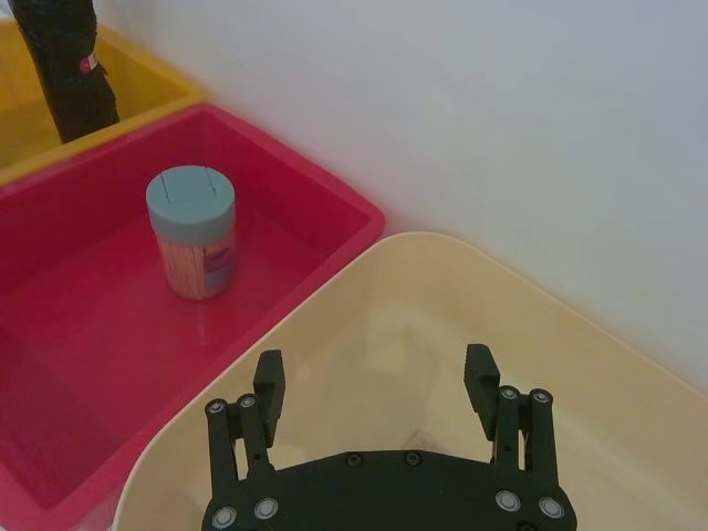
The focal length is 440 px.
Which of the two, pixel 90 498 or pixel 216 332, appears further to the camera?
pixel 216 332

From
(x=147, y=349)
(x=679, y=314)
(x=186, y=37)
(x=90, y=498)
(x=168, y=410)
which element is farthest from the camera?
(x=186, y=37)

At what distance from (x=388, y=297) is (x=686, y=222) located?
0.573ft

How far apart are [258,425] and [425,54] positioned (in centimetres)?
20.7

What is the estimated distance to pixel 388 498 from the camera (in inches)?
3.88

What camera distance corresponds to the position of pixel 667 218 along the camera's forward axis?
0.209 metres

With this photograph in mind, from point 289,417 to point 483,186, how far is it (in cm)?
18.2

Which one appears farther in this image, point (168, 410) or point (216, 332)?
point (216, 332)

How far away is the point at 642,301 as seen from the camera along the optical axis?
0.785 ft

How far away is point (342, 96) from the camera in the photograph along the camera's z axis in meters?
0.283

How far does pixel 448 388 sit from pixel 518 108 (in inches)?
7.06

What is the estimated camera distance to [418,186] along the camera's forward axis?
288 mm

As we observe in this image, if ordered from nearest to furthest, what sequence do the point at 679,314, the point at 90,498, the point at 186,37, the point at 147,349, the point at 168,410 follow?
the point at 90,498
the point at 168,410
the point at 679,314
the point at 147,349
the point at 186,37

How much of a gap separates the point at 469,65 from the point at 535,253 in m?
0.116

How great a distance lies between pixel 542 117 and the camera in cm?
22.0

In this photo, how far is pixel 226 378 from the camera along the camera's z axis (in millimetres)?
194

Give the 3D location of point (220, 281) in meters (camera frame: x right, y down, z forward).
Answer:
(-0.089, 0.011, 0.287)

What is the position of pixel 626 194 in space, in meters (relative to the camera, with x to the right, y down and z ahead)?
(0.135, -0.036, 0.215)

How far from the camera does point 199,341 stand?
0.278m

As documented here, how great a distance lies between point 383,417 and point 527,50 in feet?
0.722

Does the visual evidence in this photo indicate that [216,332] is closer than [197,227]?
No

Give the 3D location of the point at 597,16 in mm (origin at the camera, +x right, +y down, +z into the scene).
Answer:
(104, -107, 184)

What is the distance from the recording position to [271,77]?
308 mm
